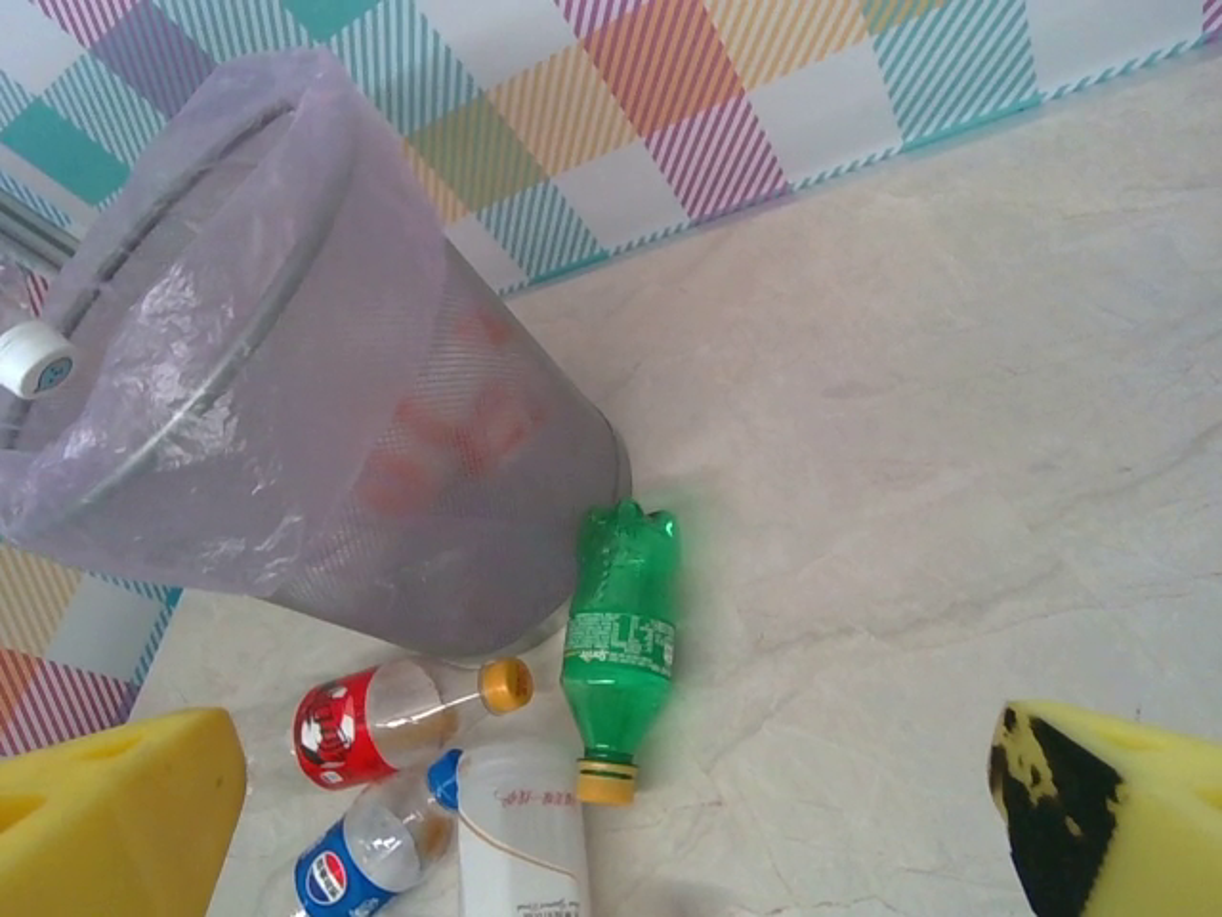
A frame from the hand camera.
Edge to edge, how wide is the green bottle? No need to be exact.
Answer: Approx. 57 mm
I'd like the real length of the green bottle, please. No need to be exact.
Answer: Approx. 160 mm
